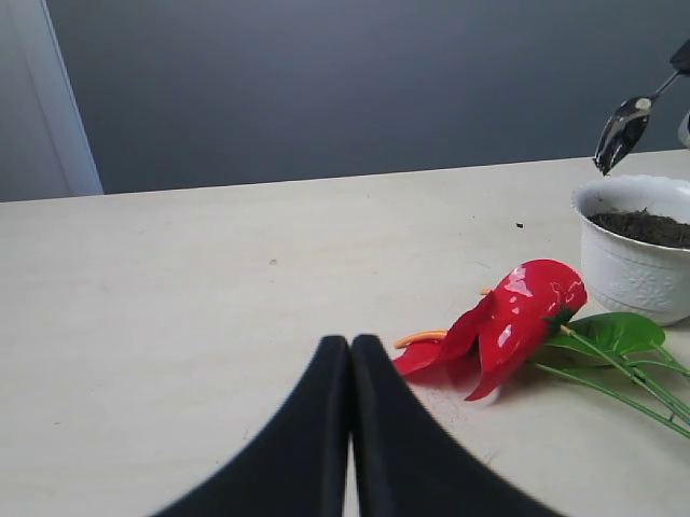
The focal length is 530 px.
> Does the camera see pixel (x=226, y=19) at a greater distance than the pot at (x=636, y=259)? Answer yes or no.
yes
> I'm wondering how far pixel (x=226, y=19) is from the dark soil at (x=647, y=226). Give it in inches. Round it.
28 in
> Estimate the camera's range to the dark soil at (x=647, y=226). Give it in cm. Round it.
46 cm
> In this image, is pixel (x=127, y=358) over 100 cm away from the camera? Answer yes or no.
no
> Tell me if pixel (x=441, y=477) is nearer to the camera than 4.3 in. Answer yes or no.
yes
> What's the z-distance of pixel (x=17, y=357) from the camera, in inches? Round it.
17 in
